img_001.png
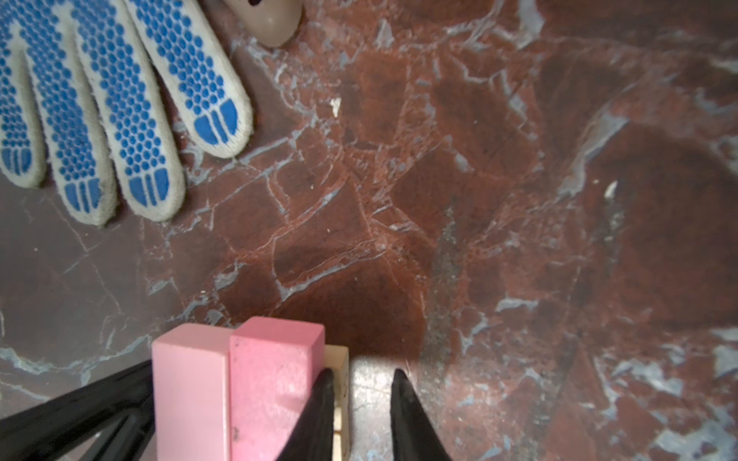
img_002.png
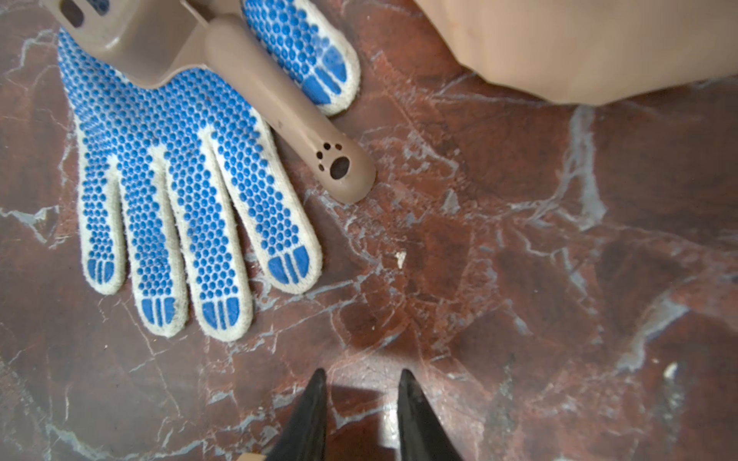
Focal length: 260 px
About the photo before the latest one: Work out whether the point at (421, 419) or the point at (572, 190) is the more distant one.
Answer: point at (572, 190)
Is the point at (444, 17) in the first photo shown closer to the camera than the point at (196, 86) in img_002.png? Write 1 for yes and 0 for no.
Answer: 1
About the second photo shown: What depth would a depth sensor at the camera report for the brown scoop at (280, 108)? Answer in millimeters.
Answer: 102
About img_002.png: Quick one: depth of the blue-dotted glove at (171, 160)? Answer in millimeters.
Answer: 122
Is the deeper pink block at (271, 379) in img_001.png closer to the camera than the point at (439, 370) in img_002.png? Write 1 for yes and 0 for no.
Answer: 1
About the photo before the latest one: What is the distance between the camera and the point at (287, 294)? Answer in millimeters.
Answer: 113
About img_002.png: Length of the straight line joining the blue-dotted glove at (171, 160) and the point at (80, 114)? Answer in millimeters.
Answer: 56
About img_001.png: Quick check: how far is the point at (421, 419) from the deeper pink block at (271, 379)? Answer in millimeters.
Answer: 47
